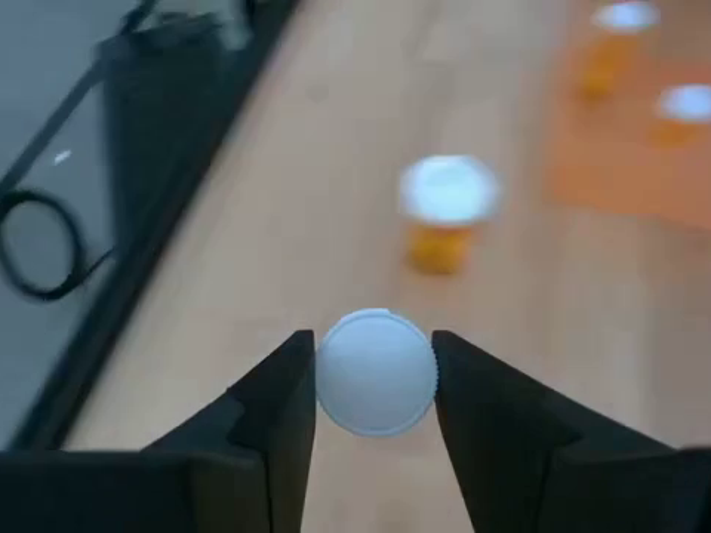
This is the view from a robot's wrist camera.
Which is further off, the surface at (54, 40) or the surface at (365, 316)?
The surface at (54, 40).
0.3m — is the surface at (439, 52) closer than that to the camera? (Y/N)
N.
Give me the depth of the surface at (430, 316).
0.290m.
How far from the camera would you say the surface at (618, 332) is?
0.282m.
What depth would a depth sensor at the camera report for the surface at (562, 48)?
0.403m.
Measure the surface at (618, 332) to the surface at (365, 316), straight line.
0.237m.
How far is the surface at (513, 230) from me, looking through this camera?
0.318m.
